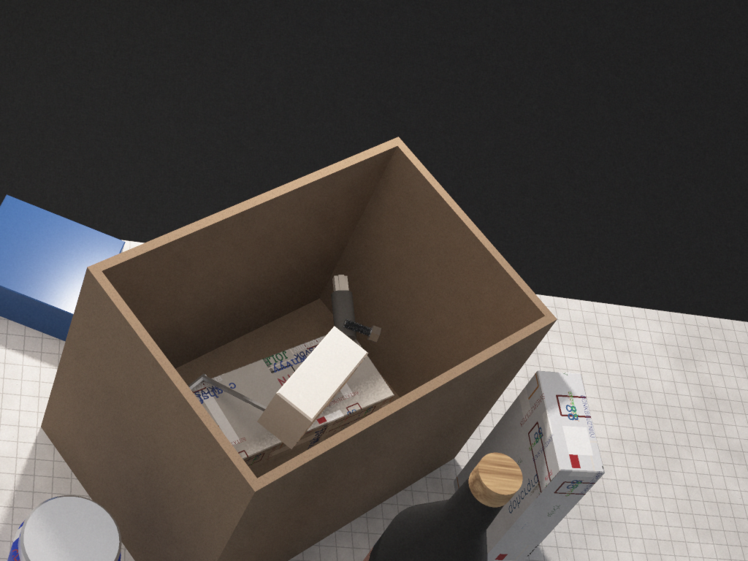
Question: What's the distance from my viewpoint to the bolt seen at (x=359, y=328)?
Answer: 48.0 in

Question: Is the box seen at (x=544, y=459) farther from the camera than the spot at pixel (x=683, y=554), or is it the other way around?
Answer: the spot at pixel (x=683, y=554)

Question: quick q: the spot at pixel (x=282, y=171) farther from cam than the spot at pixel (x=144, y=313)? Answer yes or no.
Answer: yes

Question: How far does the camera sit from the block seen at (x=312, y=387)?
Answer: 42.3 in

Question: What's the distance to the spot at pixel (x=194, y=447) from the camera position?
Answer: 38.9 in

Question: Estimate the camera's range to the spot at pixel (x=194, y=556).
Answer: 41.3 in

